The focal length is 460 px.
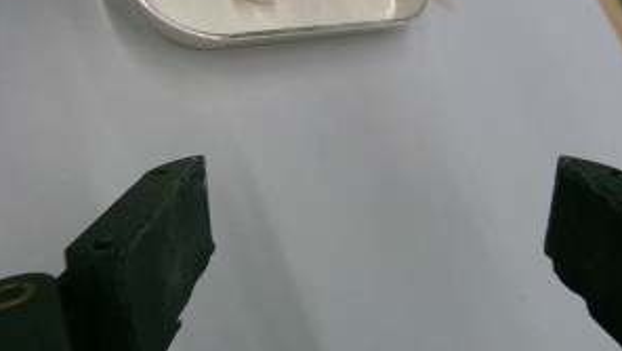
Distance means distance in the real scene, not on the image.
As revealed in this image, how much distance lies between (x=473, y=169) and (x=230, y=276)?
13.7 centimetres

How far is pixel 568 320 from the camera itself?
225mm

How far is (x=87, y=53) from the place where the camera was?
0.537 feet

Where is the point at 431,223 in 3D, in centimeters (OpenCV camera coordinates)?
(5.5, 2.2, 20.6)

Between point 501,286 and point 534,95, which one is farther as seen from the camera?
point 534,95

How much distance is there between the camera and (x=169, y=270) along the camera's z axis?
0.080m

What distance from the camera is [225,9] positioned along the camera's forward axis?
0.631 ft

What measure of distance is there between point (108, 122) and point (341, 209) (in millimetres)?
92

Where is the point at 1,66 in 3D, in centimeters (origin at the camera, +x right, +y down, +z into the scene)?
(-9.9, -3.5, 15.0)

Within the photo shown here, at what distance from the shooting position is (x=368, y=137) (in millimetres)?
207

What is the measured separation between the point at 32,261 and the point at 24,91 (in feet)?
0.181

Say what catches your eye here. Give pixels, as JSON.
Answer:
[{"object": "tray", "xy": [209, 32]}]

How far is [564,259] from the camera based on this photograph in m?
0.089

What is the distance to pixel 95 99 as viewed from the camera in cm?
16.0

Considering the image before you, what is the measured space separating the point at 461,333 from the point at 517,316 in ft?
0.121

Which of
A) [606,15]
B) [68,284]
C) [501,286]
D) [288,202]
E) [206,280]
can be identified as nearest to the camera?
[68,284]

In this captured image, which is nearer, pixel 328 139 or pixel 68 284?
pixel 68 284

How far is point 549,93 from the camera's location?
283mm
